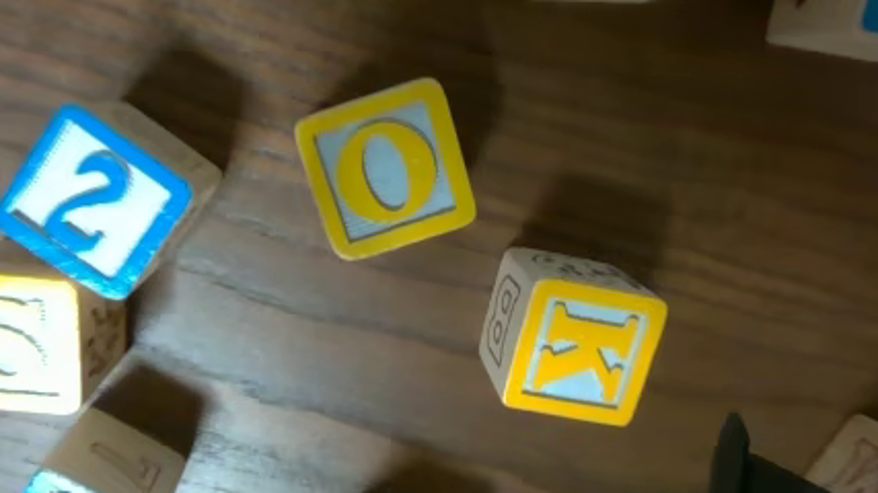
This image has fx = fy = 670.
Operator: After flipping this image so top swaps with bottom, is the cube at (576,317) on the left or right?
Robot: right
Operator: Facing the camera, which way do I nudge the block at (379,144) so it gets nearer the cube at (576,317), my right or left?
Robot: left
